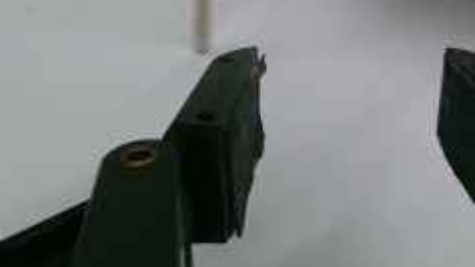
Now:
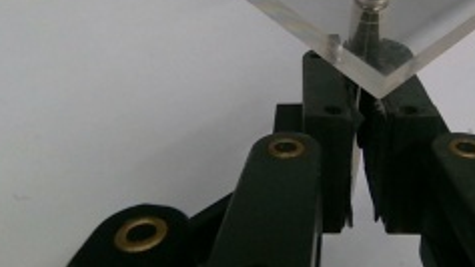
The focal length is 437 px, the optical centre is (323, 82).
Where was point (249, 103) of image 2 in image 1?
[362, 35]
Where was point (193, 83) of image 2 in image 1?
[324, 19]
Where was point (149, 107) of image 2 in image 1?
[297, 30]
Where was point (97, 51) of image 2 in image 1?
out of view
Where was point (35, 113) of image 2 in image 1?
[226, 25]
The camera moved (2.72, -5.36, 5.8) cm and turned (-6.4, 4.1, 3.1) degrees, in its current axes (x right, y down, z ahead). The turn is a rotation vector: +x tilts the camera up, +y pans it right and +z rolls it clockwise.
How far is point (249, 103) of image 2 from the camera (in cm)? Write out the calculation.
Match in image 1: (362, 35)
Lens distortion: small
With the camera's turn undone = (362, 35) rotated by (6.4, -4.1, -3.1) degrees = (327, -16)
Disparity in y = -16 - 103 = -119 px
Pixels from centre = -16 - 82 = -98 px
Depth = (focal length * move down - pixels from centre * move ahead) / disparity = (437 * (-5.36) - (-98) * 5.8) / (-119) = (-2342.32 - (-568.4)) / (-119) = -1773.92 / (-119) = 14.9 cm
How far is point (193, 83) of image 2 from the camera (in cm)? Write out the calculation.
Match in image 1: (324, 19)
Lens distortion: small
With the camera's turn undone = (324, 19) rotated by (6.4, -4.1, -3.1) degrees = (287, -31)
Disparity in y = -31 - 83 = -114 px
Pixels from centre = -31 - 82 = -113 px
Depth = (focal length * move down - pixels from centre * move ahead) / disparity = (437 * (-5.36) - (-113) * 5.8) / (-114) = (-2342.32 - (-655.4)) / (-114) = -1686.92 / (-114) = 14.8 cm
